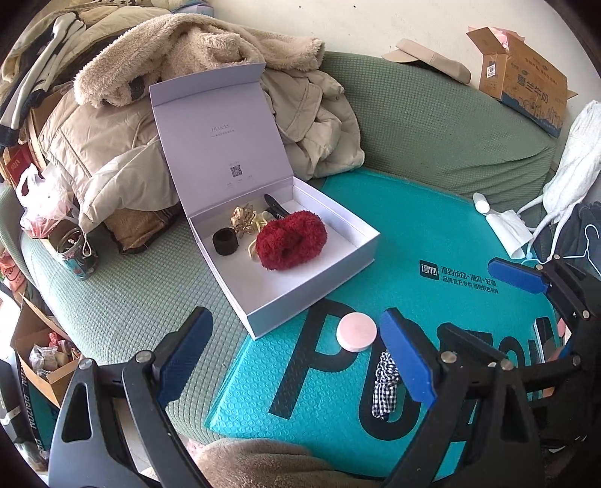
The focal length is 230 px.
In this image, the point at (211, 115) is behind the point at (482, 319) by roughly 8.4 cm.
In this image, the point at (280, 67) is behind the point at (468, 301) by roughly 17.3 cm.
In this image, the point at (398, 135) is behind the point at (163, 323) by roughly 33.0 cm.
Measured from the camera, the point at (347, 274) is 39.7 cm away.
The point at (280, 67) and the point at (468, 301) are 78.1 cm apart.
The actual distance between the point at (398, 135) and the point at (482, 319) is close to 61.1 cm.
